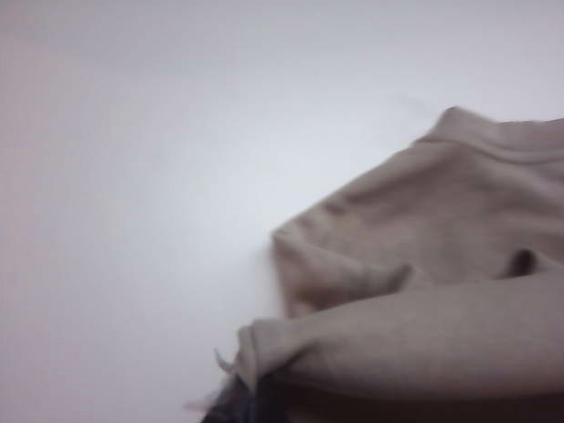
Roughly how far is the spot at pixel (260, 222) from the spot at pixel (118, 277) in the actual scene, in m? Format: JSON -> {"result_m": 0.077}
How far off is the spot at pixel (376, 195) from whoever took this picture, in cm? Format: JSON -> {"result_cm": 22.4}
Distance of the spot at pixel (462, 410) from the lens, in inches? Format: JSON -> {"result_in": 7.2}
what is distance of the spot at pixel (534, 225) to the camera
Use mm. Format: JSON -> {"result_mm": 216}
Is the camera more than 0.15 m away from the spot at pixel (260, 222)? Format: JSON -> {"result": true}
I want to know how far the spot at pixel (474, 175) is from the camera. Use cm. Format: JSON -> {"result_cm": 22.5}
